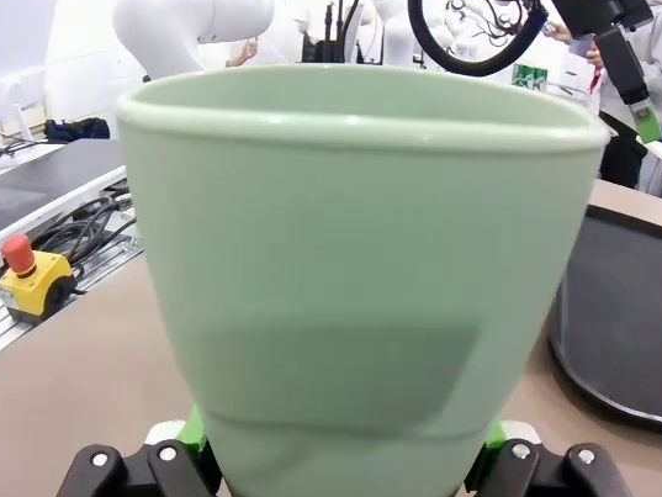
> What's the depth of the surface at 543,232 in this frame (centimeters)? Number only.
5.7
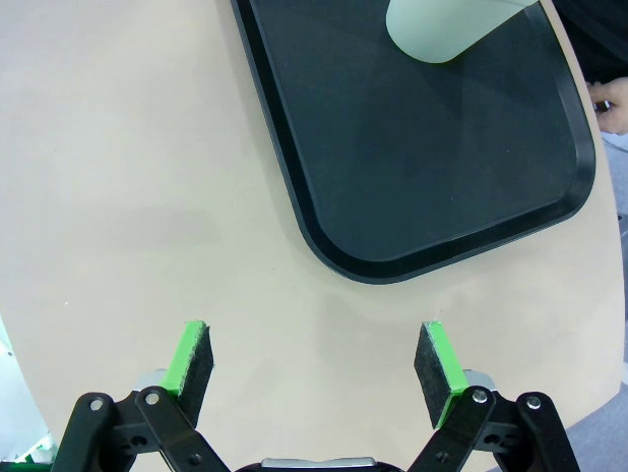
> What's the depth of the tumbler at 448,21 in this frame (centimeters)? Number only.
17.9
